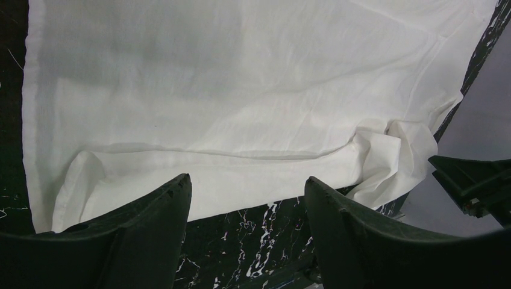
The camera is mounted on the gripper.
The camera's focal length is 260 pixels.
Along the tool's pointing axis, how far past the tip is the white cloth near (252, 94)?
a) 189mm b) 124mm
b

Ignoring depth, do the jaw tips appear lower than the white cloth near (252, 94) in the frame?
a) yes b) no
a

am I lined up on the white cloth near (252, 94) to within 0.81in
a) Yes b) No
b

